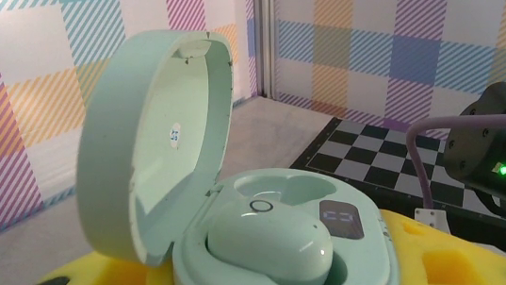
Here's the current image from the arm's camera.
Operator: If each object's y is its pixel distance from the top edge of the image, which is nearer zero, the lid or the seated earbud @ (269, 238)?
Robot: the lid
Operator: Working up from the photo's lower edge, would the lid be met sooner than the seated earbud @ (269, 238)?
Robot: no
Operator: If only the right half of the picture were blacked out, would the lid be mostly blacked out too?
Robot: no
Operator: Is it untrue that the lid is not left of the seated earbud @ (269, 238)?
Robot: yes
